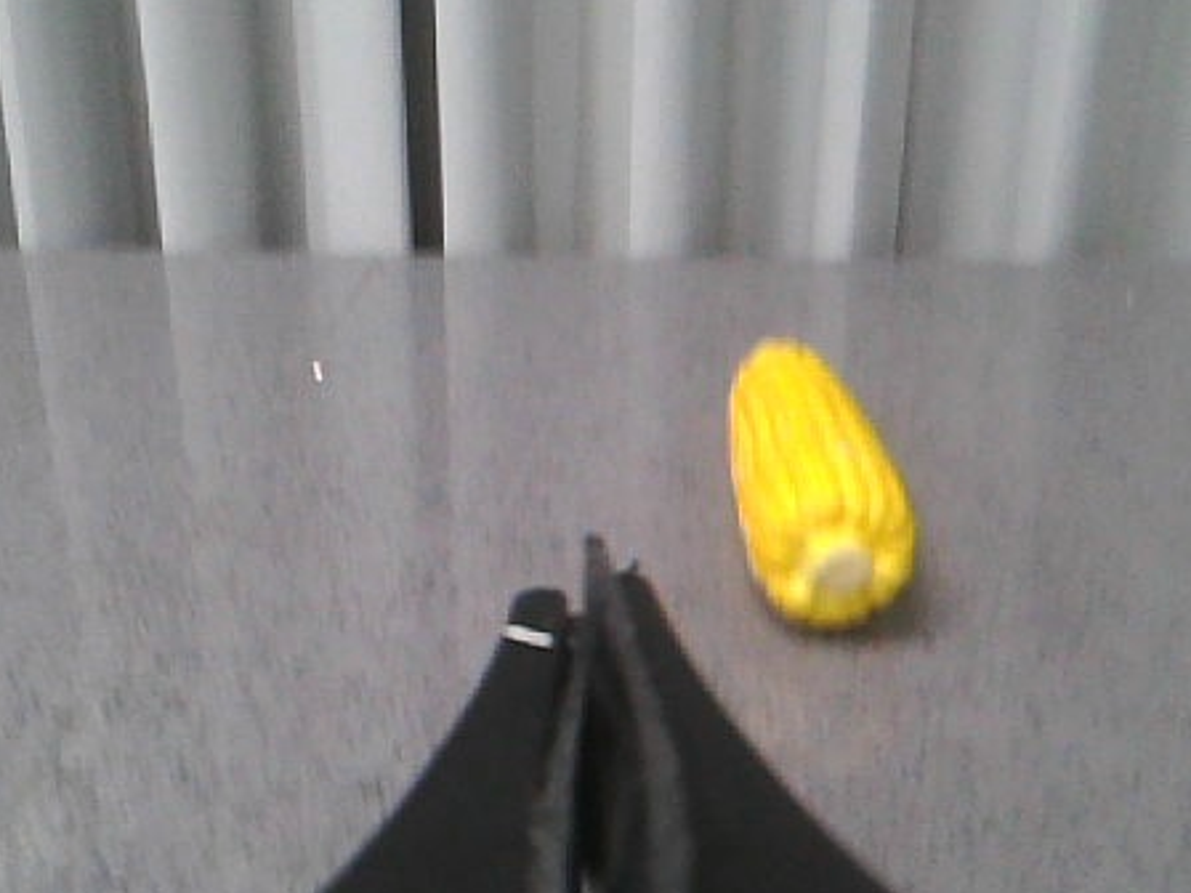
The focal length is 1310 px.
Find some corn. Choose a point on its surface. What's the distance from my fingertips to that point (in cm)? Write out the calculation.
Where the fingertips would meet: at (599, 684), depth ≈ 11.7 cm
Corn: at (820, 490), depth ≈ 38.3 cm
Forward = object depth - fingertip depth = 38.3 - 11.7 = 26.6 cm
Right of the fingertips ≈ 7.1 cm
Down from the fingertips ≈ 1.6 cm
Distance = sqrt(forward^2 + right^2 + down^2) = sqrt(26.6^2 + 7.1^2 + 1.6^2) = 27.6 cm
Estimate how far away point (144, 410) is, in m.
0.55
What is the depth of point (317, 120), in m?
0.78
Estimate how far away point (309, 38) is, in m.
0.76
